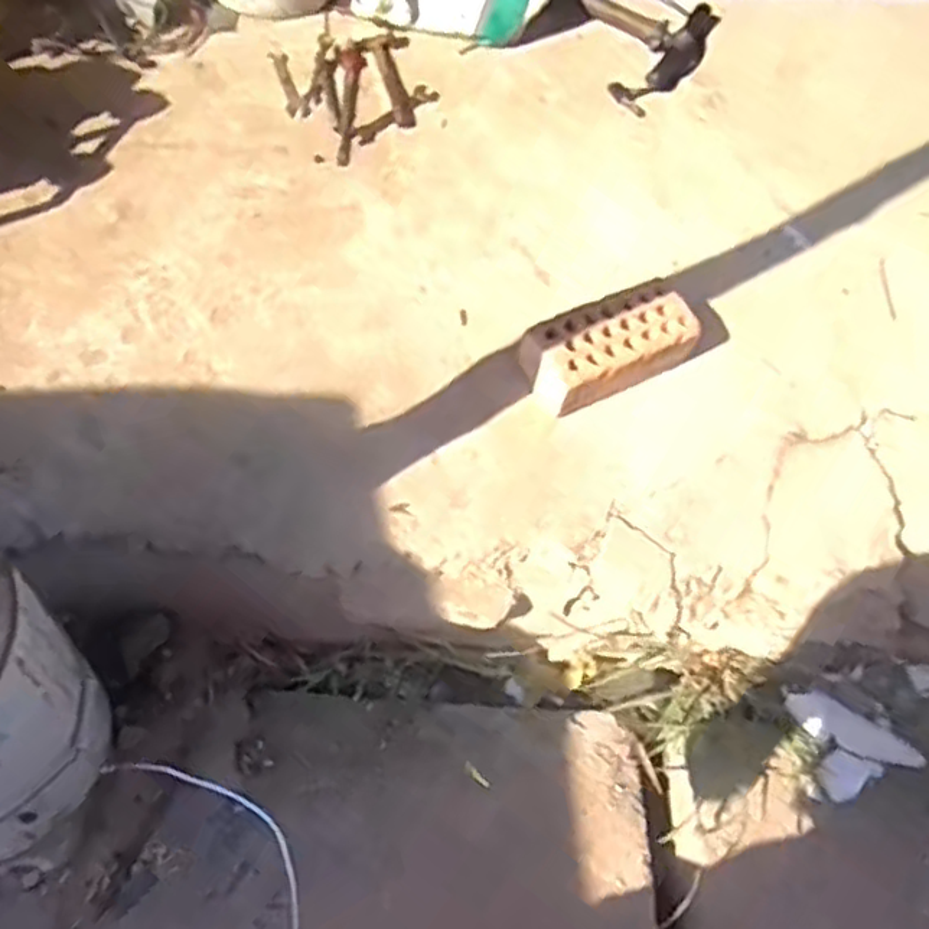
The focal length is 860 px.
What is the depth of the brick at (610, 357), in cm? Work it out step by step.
Opposite edges: (528, 381), (691, 310)
Real size ≈ 24.9 cm
Size in pixels = √((691 − 528)² + (381 − 310)²) = 178 px
Depth = focal length × real size / size in pixels = 860 × 24.9 / 178 = 120.3 cm
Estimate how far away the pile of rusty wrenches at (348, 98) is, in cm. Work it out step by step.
Opposite edges: (285, 109), (408, 43)
Real size ≈ 22.8 cm
Size in pixels = √((408 − 285)² + (109 − 43)²) = 140 px
Depth = focal length × real size / size in pixels = 860 × 22.8 / 140 = 140.1 cm
